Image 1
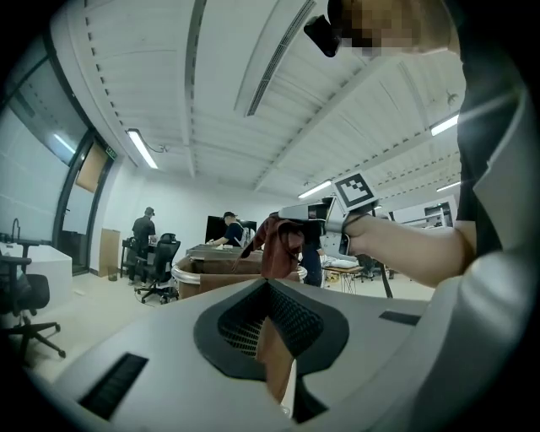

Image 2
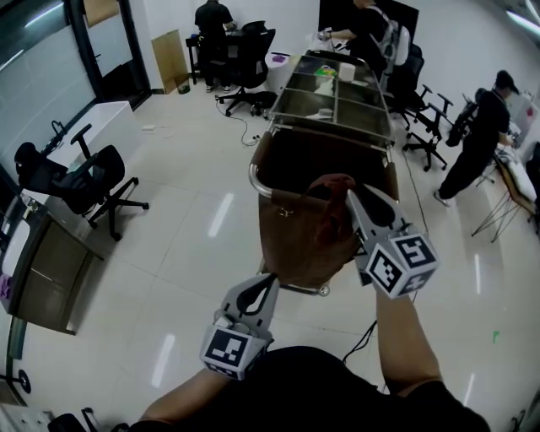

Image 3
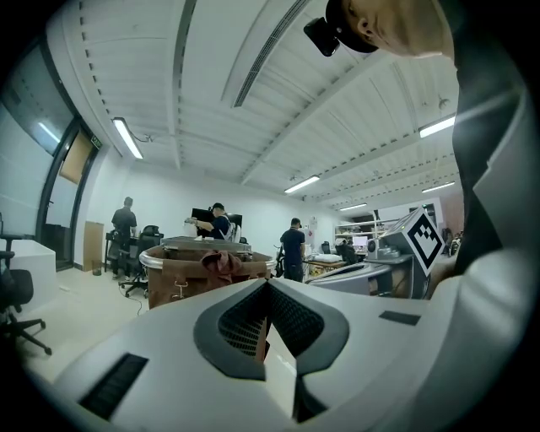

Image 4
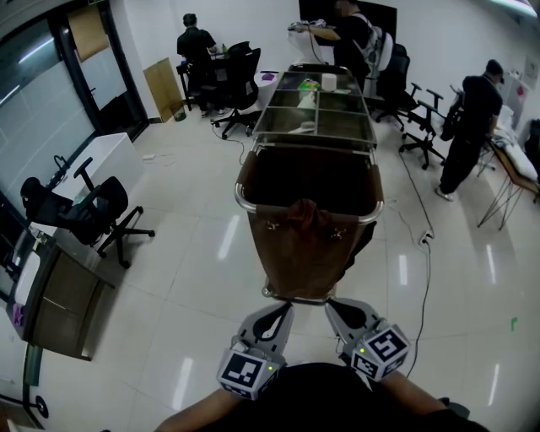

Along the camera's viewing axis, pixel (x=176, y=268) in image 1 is 0.3 metres out.
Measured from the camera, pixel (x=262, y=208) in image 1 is 3.9 metres away.
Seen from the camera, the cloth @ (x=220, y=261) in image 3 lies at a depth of 0.3 metres.
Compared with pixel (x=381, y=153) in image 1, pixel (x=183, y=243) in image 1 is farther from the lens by 0.7 metres.
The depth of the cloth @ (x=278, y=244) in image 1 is 0.2 metres.
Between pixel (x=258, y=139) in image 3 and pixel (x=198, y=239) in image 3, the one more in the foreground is pixel (x=198, y=239) in image 3.
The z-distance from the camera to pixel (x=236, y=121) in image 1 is 1.7 metres.
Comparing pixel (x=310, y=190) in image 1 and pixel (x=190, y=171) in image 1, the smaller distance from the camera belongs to pixel (x=190, y=171) in image 1.
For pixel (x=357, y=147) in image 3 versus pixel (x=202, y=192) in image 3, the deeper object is pixel (x=202, y=192) in image 3.
